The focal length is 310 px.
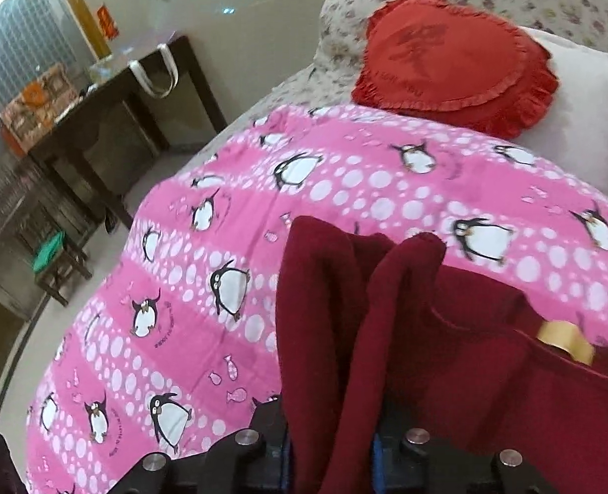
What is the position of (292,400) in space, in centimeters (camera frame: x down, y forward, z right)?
(4.4, 8.2, -0.4)

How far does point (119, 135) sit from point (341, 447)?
2.459m

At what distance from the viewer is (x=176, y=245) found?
33.8cm

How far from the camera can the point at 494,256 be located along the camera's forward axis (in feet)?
0.645

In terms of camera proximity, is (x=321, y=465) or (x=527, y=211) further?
(x=527, y=211)

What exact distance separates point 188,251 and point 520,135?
1.737ft

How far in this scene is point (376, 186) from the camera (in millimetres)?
265

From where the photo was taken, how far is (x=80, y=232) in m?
1.747

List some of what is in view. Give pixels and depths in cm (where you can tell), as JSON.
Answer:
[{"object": "dark red garment", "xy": [495, 395], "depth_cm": 12.6}, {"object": "stool", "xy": [51, 256]}, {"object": "dark side table", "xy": [146, 119], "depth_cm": 195.3}, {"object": "bedspread", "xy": [322, 186], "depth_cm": 28.2}, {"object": "white pillow", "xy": [585, 112]}]

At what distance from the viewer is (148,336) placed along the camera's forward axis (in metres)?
0.284

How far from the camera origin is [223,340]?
0.261 m

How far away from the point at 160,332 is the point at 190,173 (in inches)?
11.05

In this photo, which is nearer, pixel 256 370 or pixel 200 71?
pixel 256 370

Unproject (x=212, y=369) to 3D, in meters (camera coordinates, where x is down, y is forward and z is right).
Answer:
(0.107, 0.252, -0.085)

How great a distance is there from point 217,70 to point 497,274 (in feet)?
5.452

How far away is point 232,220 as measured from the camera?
1.011 ft

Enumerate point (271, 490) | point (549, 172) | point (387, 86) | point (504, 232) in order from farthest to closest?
point (387, 86) → point (549, 172) → point (504, 232) → point (271, 490)

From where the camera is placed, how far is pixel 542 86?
34.0cm
